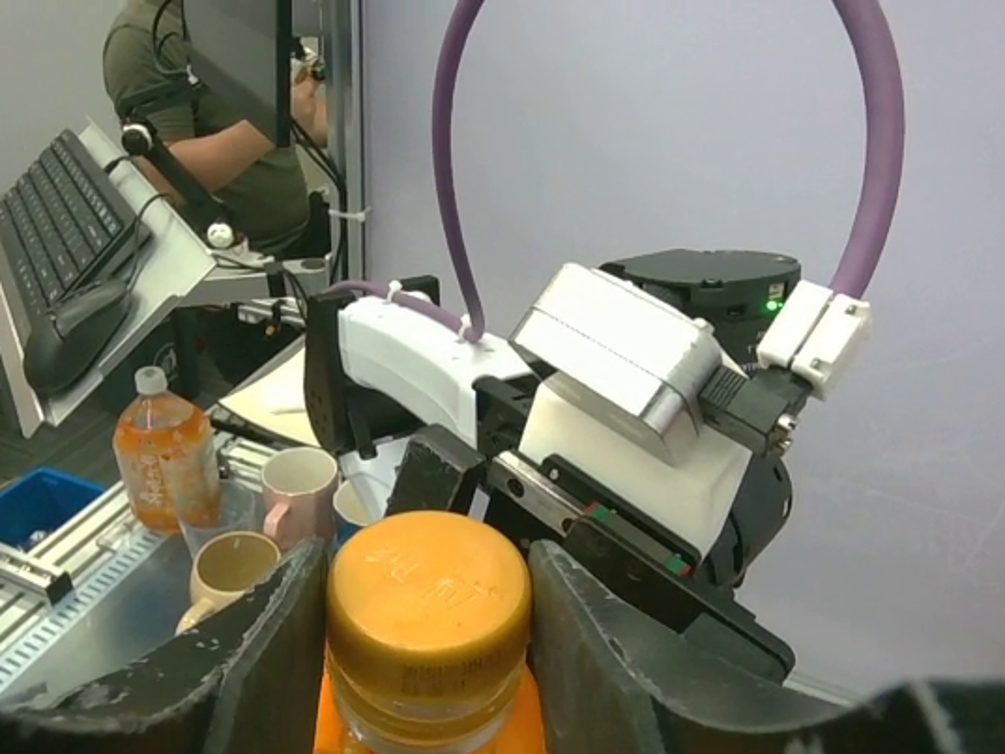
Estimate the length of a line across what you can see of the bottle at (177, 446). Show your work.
Actual size ≈ 10.2 cm
Endpoints: (117, 455), (211, 442)
Apparent size = √((211 - 117)² + (455 - 442)²) = 95 px
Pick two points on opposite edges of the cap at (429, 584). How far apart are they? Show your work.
Actual size ≈ 3.7 cm
Endpoints: (429, 511), (429, 706)
Apparent size = 706 - 511 = 195 px
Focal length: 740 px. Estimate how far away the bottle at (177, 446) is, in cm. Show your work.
Distance from the camera = focal length · actual size / apparent size = 740 · 10.2 / 95 = 79.5 cm
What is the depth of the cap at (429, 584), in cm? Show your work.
Distance from the camera = focal length · actual size / apparent size = 740 · 3.7 / 195 = 14.0 cm
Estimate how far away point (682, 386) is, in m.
0.15
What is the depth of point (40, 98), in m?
2.06
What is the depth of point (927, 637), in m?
0.72
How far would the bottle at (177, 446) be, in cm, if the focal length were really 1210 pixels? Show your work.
Distance from the camera = focal length · actual size / apparent size = 1210 · 10.2 / 95 = 129.9 cm
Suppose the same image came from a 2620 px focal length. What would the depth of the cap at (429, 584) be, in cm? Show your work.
Distance from the camera = focal length · actual size / apparent size = 2620 · 3.7 / 195 = 49.7 cm
